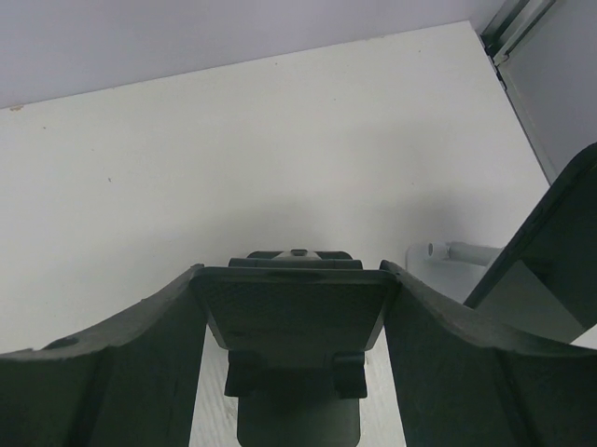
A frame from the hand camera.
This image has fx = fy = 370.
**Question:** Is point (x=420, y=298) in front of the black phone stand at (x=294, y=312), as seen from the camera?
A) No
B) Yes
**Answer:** B)

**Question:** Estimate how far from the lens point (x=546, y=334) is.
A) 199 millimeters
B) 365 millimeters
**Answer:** A)

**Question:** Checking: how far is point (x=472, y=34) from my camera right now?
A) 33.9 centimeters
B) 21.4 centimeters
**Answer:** A)

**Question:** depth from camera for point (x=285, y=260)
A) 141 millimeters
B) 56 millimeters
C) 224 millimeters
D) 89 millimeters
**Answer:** A)

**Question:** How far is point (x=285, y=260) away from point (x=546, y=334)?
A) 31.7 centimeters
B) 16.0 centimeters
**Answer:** B)

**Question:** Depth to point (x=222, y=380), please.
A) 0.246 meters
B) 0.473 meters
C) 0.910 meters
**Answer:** A)

